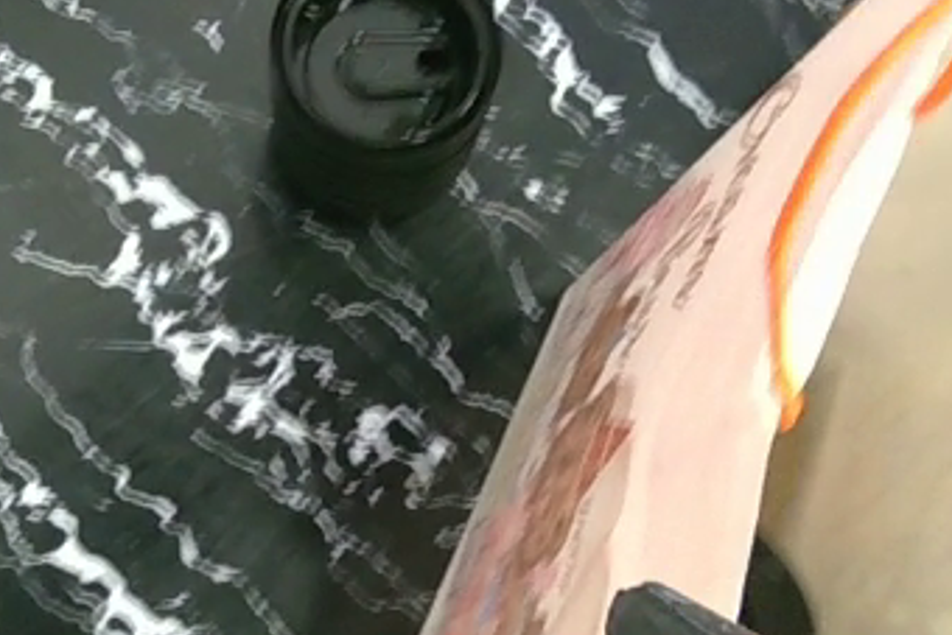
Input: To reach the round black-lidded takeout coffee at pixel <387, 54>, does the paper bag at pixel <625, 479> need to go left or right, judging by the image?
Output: left
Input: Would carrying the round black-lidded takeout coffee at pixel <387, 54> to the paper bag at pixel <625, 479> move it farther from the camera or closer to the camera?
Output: closer
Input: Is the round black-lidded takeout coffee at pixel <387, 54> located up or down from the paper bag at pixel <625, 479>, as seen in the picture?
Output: up
